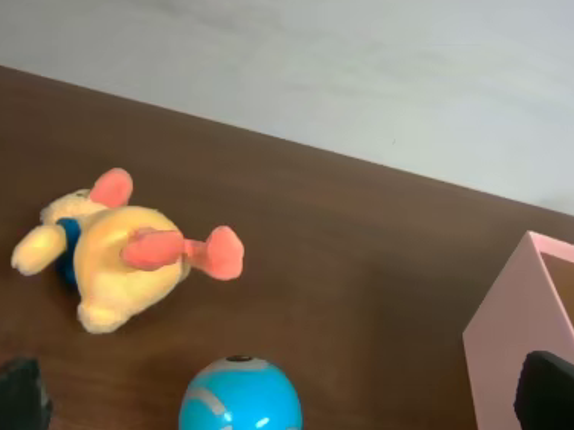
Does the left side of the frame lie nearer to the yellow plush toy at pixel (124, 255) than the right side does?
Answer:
Yes.
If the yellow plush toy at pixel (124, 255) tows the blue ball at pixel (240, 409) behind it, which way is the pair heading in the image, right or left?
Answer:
Left.
